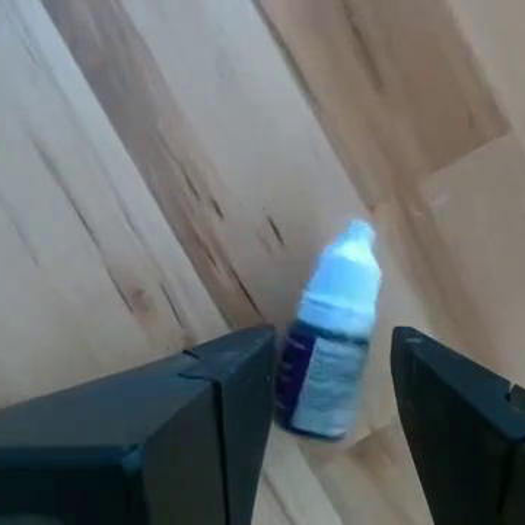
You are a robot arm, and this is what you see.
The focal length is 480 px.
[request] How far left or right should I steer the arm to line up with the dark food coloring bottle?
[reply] left: 0.4 cm
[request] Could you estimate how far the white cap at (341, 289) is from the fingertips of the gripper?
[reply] approx. 1.5 cm
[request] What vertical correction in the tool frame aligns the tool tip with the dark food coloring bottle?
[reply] up: 0.5 cm
